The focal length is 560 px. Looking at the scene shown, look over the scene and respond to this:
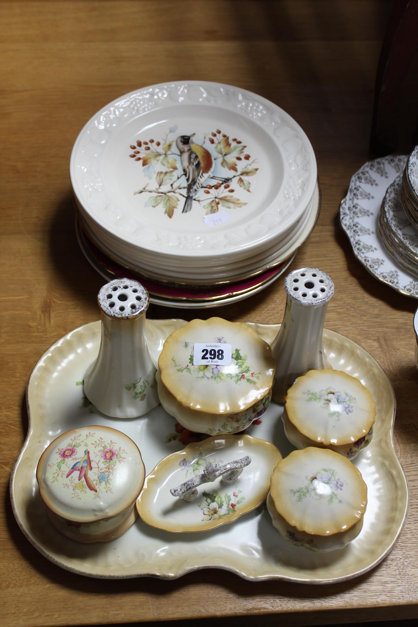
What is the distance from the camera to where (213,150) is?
0.85 m

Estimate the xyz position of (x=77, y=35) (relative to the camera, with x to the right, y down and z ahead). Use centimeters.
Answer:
(-27, -57, 115)

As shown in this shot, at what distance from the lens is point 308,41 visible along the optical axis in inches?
45.2

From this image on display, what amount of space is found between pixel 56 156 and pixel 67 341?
0.41 m

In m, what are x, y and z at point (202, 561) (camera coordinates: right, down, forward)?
(-0.01, 0.24, 0.53)

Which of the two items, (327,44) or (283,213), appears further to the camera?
(327,44)

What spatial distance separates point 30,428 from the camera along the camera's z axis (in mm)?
614

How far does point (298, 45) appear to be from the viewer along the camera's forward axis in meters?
1.14

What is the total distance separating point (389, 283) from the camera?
2.54 ft

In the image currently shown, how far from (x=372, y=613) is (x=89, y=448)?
1.06 feet

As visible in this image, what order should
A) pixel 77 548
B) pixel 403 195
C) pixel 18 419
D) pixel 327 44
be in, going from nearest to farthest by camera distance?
1. pixel 77 548
2. pixel 18 419
3. pixel 403 195
4. pixel 327 44

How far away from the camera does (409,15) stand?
79 centimetres

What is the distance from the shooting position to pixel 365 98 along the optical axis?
105 cm

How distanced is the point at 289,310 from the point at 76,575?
0.33m

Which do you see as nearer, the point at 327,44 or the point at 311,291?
the point at 311,291

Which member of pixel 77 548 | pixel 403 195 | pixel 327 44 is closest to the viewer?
pixel 77 548

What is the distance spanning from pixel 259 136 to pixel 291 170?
103 mm

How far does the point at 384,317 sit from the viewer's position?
771 millimetres

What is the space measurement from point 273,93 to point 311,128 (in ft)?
0.39

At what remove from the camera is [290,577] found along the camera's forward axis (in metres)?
0.52

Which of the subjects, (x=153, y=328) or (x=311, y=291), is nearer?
(x=311, y=291)

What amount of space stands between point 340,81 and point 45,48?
1.93ft

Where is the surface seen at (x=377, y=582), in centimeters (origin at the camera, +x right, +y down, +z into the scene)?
(17, 26, 55)
